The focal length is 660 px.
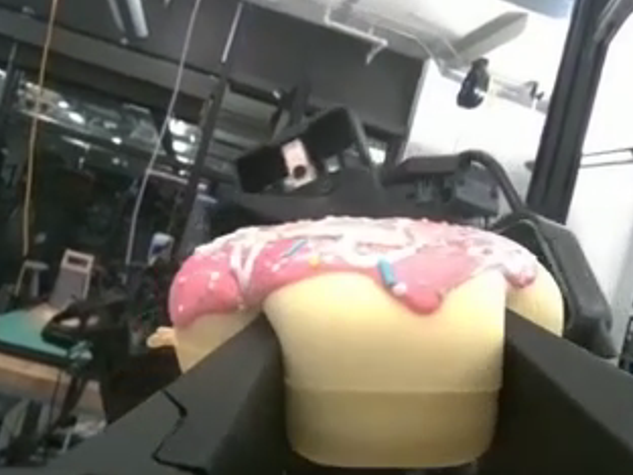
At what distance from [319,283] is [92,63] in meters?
5.181

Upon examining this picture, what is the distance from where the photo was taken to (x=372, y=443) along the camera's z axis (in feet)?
0.303

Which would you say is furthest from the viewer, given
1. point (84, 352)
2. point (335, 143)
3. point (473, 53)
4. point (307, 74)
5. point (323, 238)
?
point (307, 74)

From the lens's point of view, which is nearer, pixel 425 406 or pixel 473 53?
pixel 425 406

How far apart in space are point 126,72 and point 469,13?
250.1 centimetres

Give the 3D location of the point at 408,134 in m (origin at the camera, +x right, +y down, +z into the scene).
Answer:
(0.693, -0.771, 4.905)

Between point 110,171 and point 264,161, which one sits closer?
point 264,161

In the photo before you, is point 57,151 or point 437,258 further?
point 57,151

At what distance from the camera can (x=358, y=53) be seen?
5031mm

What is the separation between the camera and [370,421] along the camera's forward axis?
0.298 feet

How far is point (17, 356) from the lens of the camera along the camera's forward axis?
2.004 meters

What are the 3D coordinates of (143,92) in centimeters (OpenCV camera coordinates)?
(-128.9, -108.1, 487.9)

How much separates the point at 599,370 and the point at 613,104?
4.104 metres

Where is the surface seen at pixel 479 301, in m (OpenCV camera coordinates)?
(0.023, 0.009, 0.092)

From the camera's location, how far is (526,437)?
84mm

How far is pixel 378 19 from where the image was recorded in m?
4.531

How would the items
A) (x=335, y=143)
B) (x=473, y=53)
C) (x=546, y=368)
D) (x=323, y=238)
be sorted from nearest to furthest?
(x=546, y=368)
(x=323, y=238)
(x=335, y=143)
(x=473, y=53)

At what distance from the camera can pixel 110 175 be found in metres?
4.830

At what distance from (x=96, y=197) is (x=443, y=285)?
499.8cm

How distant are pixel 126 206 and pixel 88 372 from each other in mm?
2983

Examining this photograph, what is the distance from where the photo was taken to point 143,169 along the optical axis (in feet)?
15.883

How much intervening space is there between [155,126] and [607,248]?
3.284m

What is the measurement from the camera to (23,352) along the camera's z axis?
6.701ft
